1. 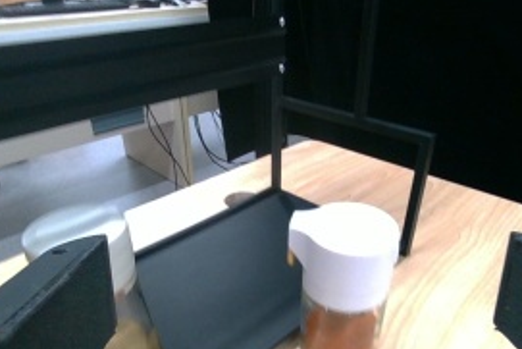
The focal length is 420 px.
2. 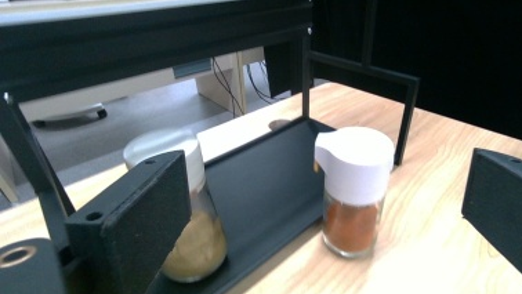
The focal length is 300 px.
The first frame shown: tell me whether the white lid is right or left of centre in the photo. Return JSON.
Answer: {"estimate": "right"}
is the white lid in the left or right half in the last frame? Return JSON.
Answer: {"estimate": "right"}
